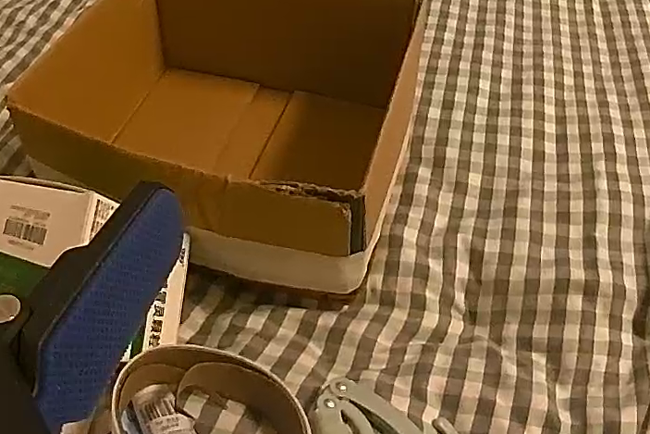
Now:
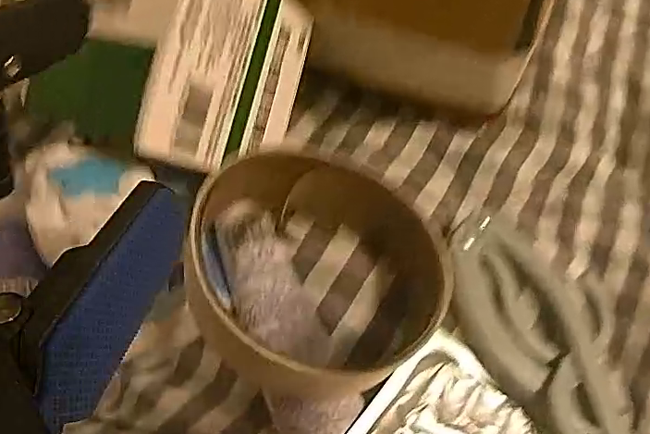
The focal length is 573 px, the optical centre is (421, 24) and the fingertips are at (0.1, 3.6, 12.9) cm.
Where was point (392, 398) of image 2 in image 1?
out of view
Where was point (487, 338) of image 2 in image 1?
out of view
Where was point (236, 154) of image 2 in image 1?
[140, 345]
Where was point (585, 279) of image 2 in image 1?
[438, 422]
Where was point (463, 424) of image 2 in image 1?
out of view
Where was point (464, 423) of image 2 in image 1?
out of view
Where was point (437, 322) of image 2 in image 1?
out of view
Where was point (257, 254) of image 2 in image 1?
[166, 425]
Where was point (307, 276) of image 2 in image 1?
out of view
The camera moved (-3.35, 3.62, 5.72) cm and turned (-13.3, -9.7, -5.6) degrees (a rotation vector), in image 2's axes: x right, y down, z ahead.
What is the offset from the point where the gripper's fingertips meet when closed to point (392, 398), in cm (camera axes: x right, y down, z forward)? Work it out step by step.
In image 1: out of view, so can't triangulate
Depth by eye ~ 15.6 cm
Right of the camera ~ -0.9 cm
Down from the camera ~ 12.0 cm
From the fingertips = (right, down, depth) - fingertips = (-0.9, 12.0, 15.6) - (0.1, 3.6, 12.9) = (-1.0, 8.4, 2.7) cm
Between the fingers? no
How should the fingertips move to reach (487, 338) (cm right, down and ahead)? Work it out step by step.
In image 1: out of view, so can't triangulate
Depth by eye ~ 18.1 cm
Right of the camera ~ 2.4 cm
Down from the camera ~ 11.1 cm
From the fingertips = (right, down, depth) - fingertips = (2.4, 11.1, 18.1) - (0.1, 3.6, 12.9) = (2.3, 7.5, 5.2) cm
Between the fingers? no
